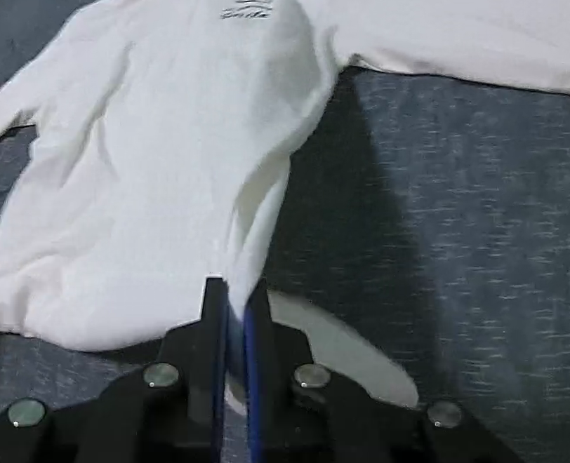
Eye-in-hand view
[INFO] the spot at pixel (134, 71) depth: 432 mm
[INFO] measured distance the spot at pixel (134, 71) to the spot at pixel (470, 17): 351 mm
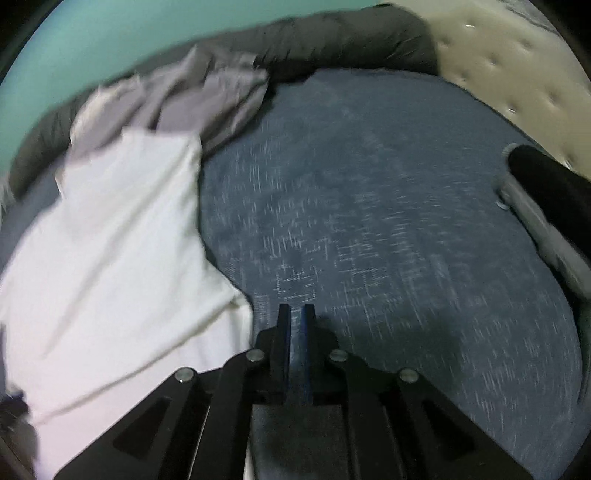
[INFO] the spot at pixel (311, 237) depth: 169 mm
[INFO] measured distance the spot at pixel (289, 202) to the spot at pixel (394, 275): 105 mm
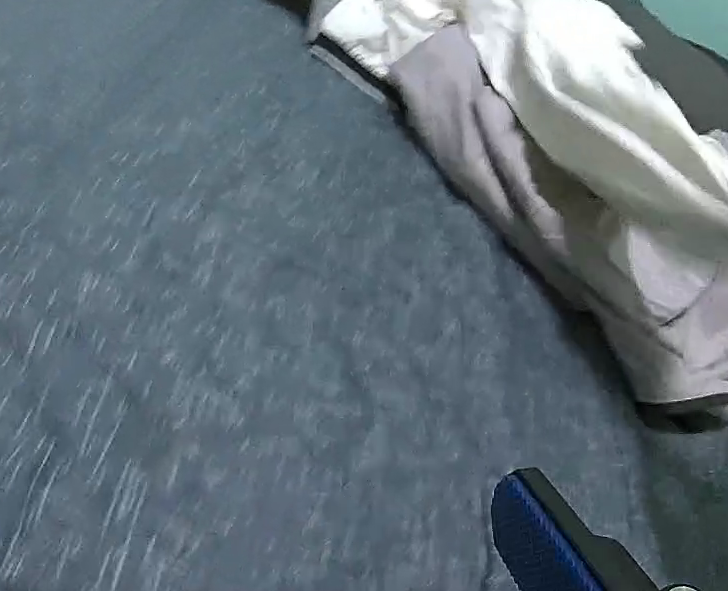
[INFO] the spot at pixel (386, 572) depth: 217 mm
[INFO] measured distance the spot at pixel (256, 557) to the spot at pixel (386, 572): 52 mm
